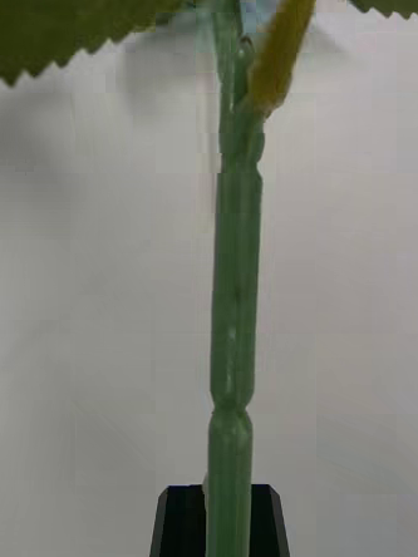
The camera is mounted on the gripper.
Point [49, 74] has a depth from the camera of 49 cm.
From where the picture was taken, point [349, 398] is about 27 cm away.
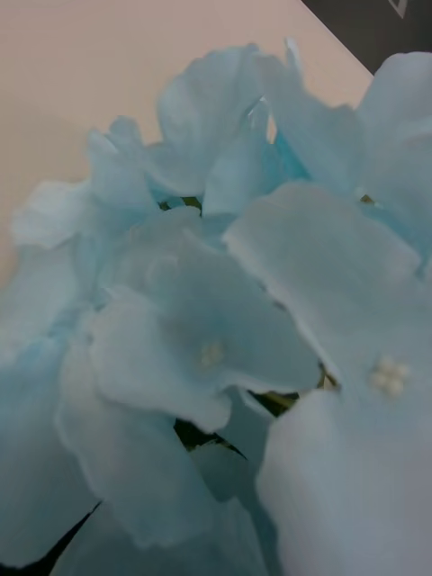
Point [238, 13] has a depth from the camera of 19 cm.
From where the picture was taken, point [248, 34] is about 19 cm away.
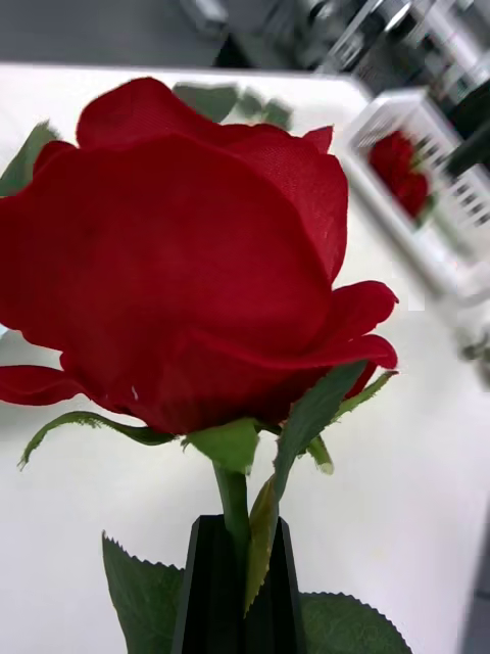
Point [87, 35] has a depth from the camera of 170 cm.
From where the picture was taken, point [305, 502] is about 36 cm away.
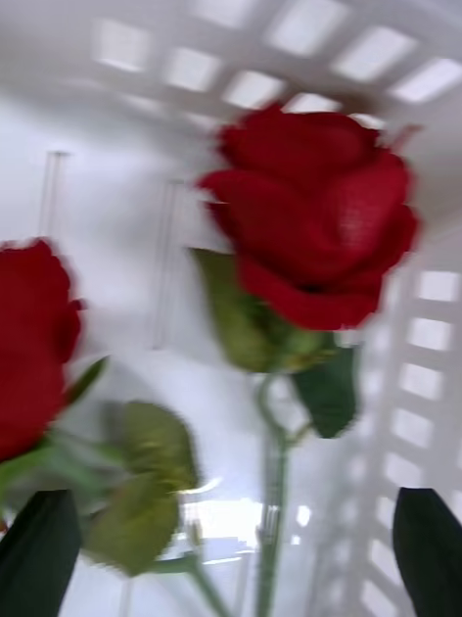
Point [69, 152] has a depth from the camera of 15 cm.
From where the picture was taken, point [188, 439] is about 17 cm away.
